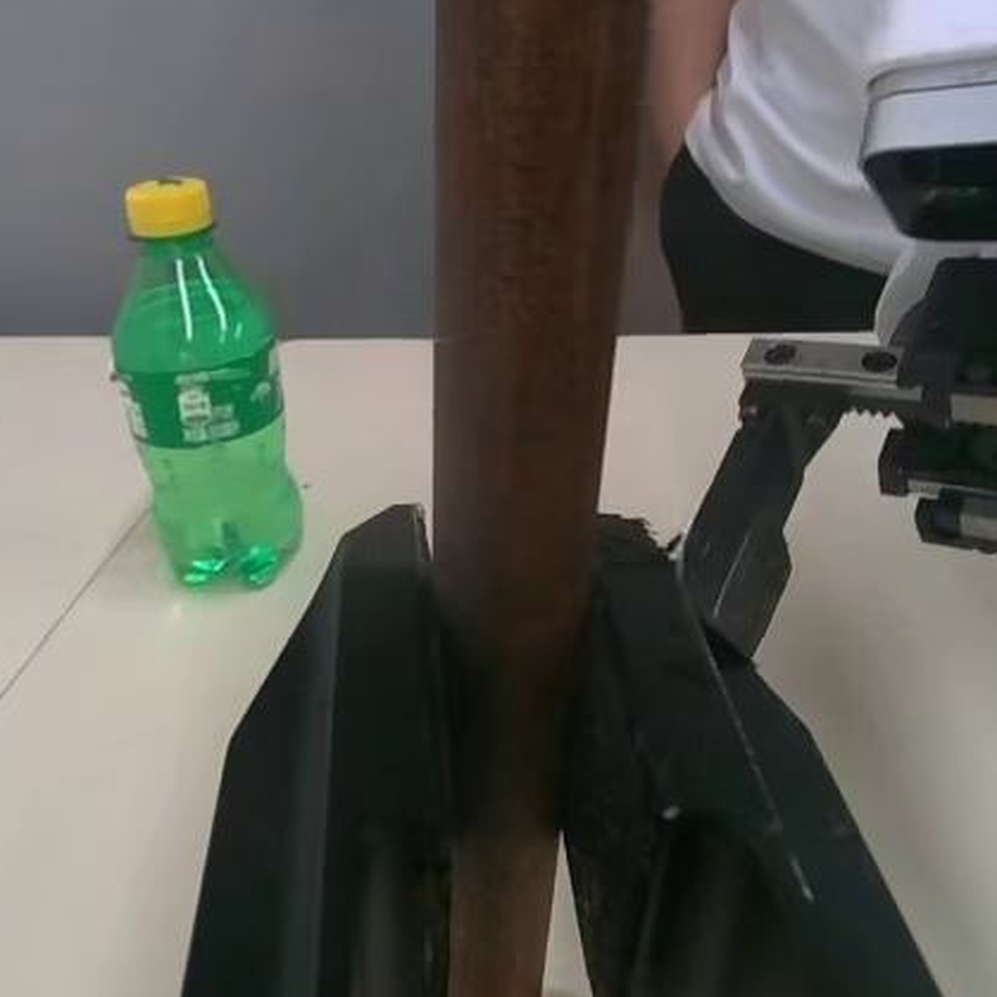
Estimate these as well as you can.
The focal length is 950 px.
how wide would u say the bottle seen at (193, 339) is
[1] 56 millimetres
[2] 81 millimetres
[1]
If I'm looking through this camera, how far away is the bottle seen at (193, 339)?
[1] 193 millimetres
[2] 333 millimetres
[2]
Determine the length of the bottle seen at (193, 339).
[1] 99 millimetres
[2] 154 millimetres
[2]
